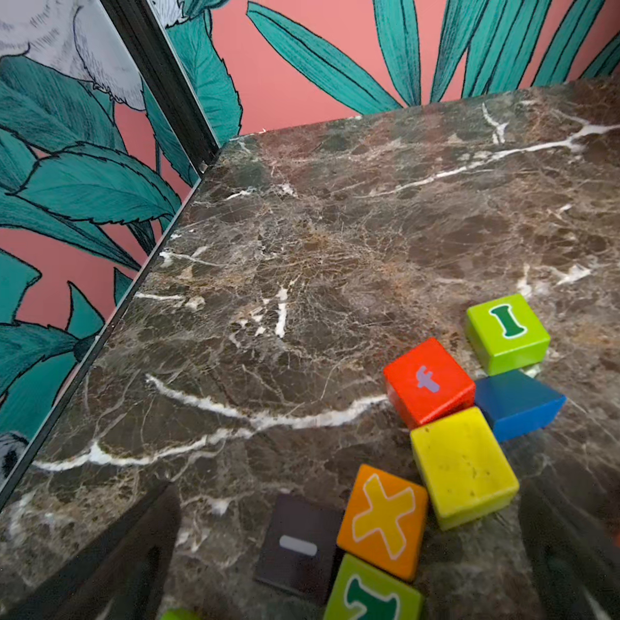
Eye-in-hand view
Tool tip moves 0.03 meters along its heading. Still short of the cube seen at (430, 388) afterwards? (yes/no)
yes
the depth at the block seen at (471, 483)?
0.122 meters
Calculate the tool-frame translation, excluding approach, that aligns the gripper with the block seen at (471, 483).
right 0.043 meters and down 0.020 meters
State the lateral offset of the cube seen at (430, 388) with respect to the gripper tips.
right 0.035 meters
